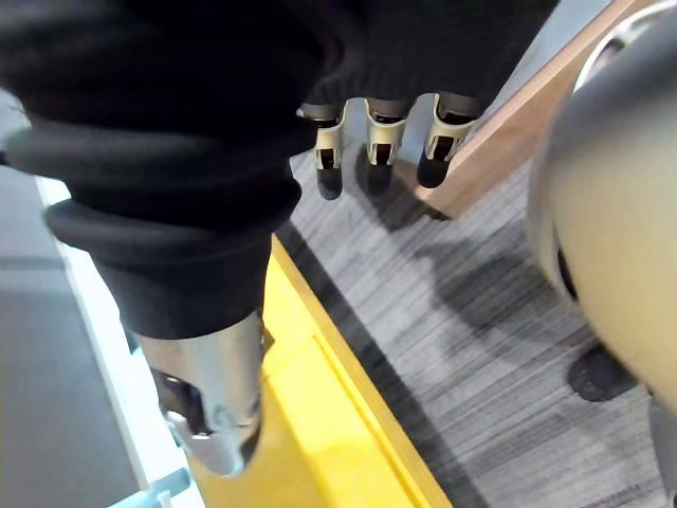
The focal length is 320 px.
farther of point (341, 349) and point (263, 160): Point (341, 349).
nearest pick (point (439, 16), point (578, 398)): Point (439, 16).
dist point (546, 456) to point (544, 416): 6 centimetres.
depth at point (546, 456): 51 centimetres.
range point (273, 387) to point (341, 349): 13 centimetres.
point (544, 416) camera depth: 51 centimetres.
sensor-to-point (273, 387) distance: 53 centimetres.
